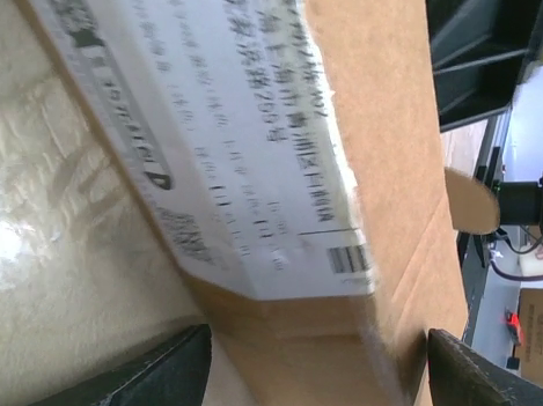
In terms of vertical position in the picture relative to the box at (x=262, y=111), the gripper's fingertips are further down.
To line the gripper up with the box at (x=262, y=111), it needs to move 0.8cm to the left.
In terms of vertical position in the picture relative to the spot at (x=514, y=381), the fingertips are further up.
